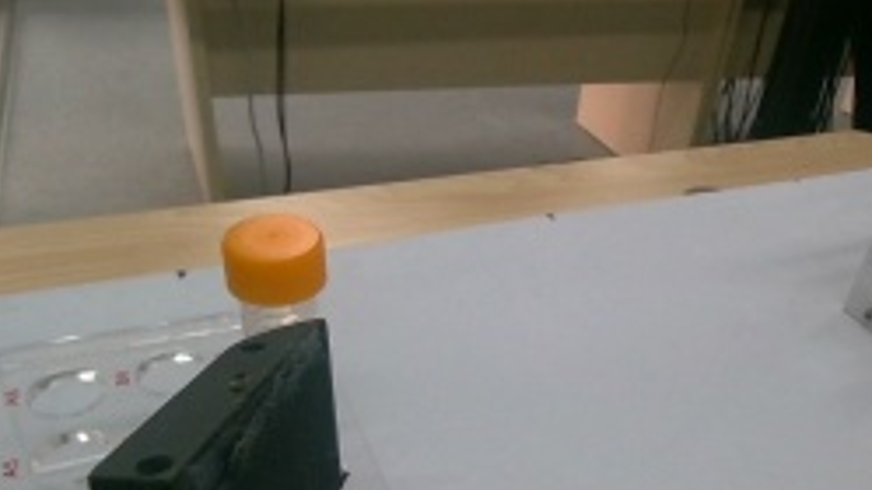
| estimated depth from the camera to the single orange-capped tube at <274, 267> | 16 centimetres |
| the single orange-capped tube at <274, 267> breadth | 2 centimetres |
